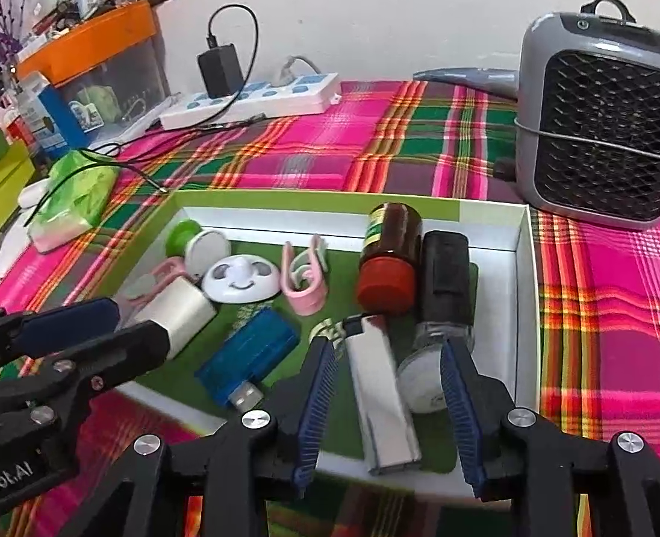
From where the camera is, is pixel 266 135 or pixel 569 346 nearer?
pixel 569 346

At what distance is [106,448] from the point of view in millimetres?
163

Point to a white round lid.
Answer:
[423,381]

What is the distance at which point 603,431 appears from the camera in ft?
0.38

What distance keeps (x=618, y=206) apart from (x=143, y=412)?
299 millimetres

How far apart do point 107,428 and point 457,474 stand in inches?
7.30

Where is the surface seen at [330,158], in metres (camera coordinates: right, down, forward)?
(-0.001, -0.091, 0.300)

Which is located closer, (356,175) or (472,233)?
(472,233)

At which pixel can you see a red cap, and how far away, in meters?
(386, 285), 0.168 meters

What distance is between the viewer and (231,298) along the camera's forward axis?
0.19m

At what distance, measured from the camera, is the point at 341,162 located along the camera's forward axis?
0.951ft

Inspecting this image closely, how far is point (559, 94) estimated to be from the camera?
0.505ft

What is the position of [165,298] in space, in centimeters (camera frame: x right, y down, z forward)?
(-9.6, 1.8, 20.2)

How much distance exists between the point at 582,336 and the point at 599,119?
118 millimetres

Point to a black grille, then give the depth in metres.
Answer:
(609, 116), 0.143 metres

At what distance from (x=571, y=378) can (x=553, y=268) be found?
0.07m

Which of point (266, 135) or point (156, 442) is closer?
point (156, 442)

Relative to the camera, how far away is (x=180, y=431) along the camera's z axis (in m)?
0.16

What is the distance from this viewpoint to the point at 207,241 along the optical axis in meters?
0.22

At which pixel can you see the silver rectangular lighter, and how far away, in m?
[380, 393], 0.151 m

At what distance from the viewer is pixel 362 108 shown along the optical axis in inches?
15.02
